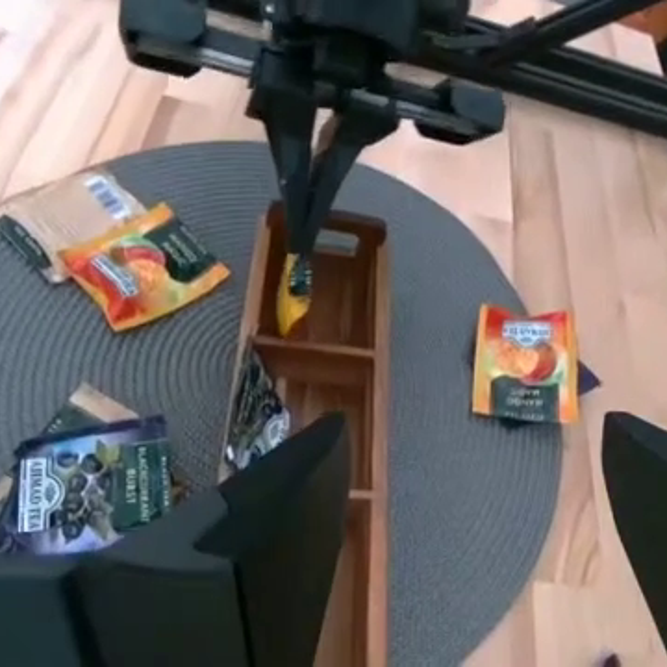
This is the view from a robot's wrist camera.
What's the left-right separation from the fingertips to the orange-yellow tea sachet at (525,349)?
A. 5.4 cm to the left
B. 5.4 cm to the right

B

How far must I push the gripper forward so the fingertips line up with the orange-yellow tea sachet at (525,349)?
A. 27.0 cm
B. 13.1 cm

A

